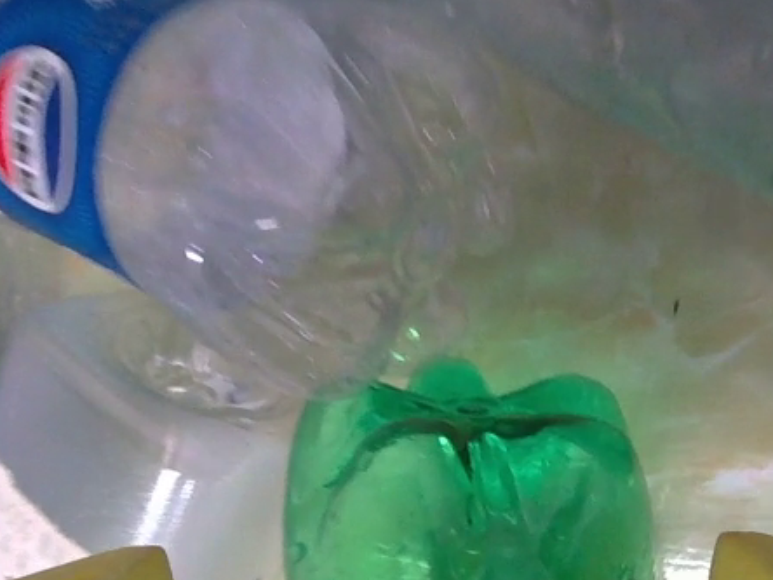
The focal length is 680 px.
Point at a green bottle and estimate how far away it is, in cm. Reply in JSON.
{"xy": [470, 559], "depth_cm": 9.3}
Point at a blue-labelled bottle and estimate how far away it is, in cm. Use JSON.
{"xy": [270, 157], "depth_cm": 9.1}
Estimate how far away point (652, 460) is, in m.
0.133
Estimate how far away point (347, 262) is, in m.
0.095
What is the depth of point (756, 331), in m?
0.123
